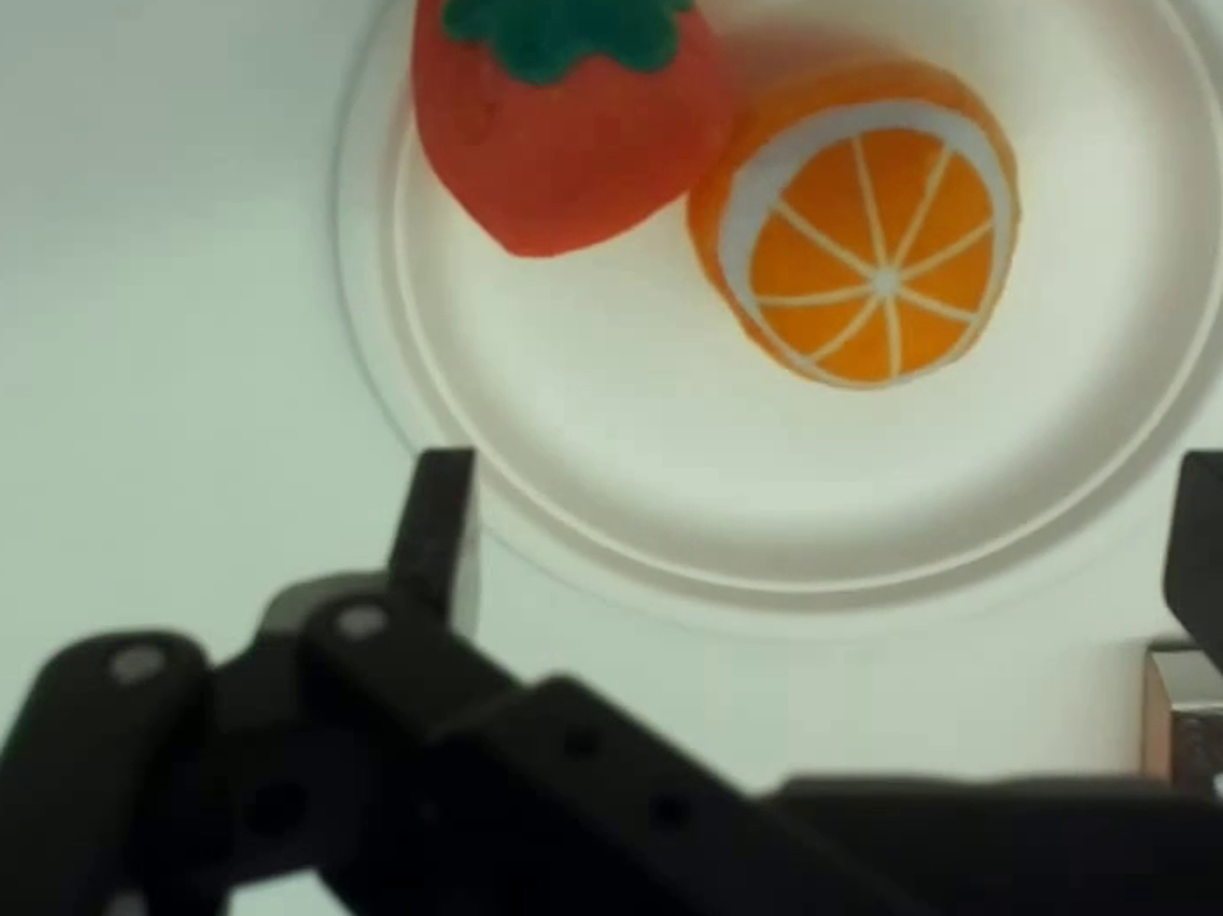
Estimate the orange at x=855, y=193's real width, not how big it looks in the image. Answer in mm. about 53 mm
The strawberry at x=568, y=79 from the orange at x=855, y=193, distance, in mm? about 49 mm
